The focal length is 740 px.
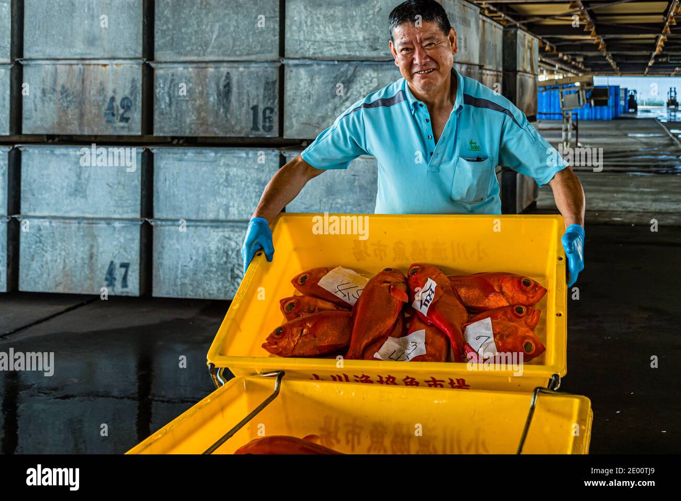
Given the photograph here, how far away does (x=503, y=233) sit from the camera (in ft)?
9.13

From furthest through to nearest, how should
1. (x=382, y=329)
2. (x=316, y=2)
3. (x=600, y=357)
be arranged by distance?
1. (x=316, y=2)
2. (x=600, y=357)
3. (x=382, y=329)

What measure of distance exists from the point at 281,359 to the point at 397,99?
4.37ft

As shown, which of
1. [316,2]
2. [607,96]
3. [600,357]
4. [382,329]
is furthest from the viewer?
[607,96]

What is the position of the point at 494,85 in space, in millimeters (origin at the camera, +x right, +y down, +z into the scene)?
(1764, -1890, 8539)

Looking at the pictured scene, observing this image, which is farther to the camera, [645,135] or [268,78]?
[645,135]

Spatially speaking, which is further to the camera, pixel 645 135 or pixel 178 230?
pixel 645 135

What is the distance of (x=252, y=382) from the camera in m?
2.17

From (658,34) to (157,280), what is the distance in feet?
70.1

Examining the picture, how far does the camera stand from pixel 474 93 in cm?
294

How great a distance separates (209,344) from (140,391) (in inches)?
34.3

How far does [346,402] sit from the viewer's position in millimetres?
2148

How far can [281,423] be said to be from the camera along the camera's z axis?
2.21m

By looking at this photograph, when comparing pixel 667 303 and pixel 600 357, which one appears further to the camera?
pixel 667 303

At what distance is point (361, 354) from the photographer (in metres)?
2.33

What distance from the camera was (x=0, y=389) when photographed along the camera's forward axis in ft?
14.2

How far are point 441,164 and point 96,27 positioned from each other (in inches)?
170

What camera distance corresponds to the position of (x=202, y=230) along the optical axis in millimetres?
6191

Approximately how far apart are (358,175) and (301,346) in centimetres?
364

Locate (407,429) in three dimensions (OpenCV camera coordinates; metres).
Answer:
(0.19, 0.51, 2.13)

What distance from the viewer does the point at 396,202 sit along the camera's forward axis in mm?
3066

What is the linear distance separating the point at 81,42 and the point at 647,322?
5084mm

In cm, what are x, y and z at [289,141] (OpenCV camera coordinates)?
(-42, -89, 611)
